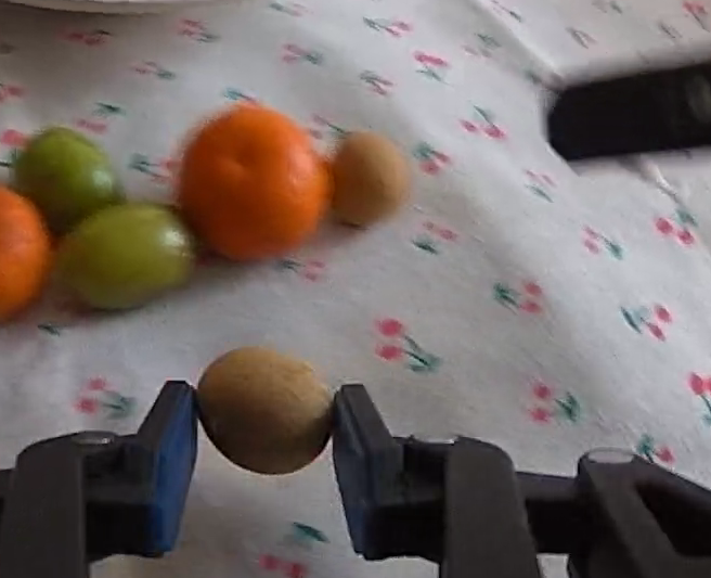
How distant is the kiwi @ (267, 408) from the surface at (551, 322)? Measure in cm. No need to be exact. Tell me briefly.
It's about 11 centimeters.

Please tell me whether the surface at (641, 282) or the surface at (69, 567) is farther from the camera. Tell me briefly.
The more distant is the surface at (641, 282).

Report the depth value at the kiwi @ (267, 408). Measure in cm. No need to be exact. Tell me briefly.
Somewhere near 14 centimeters.

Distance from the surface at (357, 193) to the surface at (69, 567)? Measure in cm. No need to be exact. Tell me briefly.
Somewhere around 17 centimeters.

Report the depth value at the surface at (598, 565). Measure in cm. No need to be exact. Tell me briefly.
Close to 9 centimeters.

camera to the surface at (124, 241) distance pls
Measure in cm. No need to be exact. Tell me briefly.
It's about 20 centimeters away.

